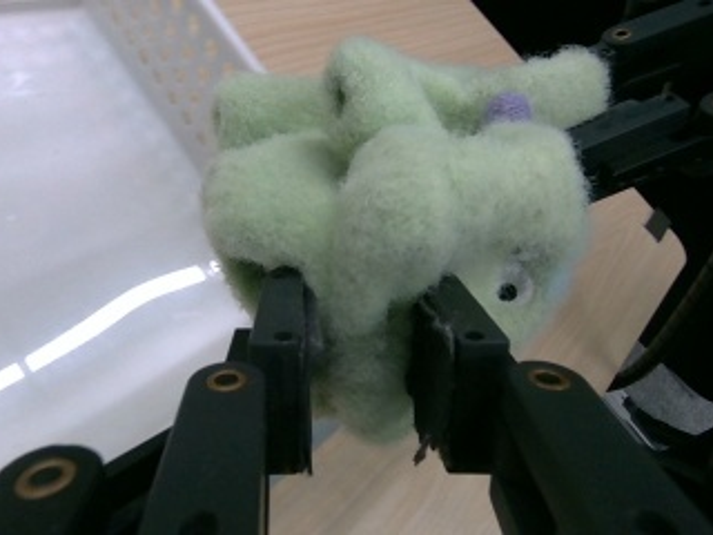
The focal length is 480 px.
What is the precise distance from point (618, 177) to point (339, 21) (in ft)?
1.145

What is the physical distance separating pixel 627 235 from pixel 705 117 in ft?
1.193

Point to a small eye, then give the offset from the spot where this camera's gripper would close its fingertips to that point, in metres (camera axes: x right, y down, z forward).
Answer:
(511, 293), offset (0.033, -0.001, -0.001)

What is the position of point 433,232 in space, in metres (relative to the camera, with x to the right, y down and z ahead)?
(0.012, -0.006, 0.081)

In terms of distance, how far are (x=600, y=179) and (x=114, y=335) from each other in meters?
0.193

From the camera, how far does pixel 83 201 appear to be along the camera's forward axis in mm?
224

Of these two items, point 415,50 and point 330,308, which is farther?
point 415,50

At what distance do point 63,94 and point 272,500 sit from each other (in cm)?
23.1

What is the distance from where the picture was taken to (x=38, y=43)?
0.251m

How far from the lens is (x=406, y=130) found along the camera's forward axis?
0.089 m

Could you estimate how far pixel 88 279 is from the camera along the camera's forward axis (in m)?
0.209

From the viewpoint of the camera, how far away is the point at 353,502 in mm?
225

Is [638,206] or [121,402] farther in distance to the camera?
[638,206]

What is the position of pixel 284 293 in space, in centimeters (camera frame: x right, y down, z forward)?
(-1.3, 0.4, 8.3)

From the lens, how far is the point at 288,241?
0.086 m

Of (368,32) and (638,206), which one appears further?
(638,206)

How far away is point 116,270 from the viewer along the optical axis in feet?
0.714

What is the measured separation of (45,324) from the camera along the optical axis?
0.193 meters
